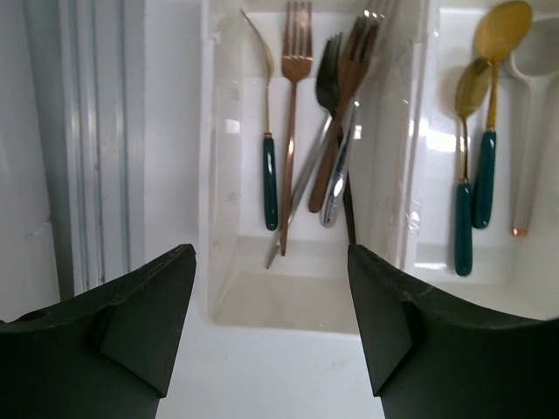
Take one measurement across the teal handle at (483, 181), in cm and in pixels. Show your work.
Real size: about 8.3 cm
Edges: (480, 228), (488, 131)
Size in the image = sqrt((488 - 480)^2 + (228 - 131)^2) = 97 px
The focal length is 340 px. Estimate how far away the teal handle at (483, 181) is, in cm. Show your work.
Depth = focal length * real size / size in the image = 340 * 8.3 / 97 = 29.1 cm
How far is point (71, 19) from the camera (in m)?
0.333
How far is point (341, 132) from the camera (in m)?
0.293
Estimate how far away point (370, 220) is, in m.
0.307
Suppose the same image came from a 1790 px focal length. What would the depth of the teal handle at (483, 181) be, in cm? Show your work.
Depth = focal length * real size / size in the image = 1790 * 8.3 / 97 = 153.2 cm
